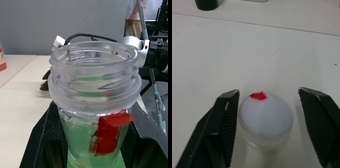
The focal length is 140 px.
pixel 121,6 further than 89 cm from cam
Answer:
Nope
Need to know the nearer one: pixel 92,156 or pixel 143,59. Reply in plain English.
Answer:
Pixel 92,156 is closest.
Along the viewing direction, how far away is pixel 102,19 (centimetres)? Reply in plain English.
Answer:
Estimated at 58.6 cm.
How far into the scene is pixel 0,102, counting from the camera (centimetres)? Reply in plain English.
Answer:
That's 33.5 cm.
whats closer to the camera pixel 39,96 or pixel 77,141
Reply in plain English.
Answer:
Should be pixel 77,141.
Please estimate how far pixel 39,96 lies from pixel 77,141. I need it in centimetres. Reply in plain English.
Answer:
approx 31.3 cm
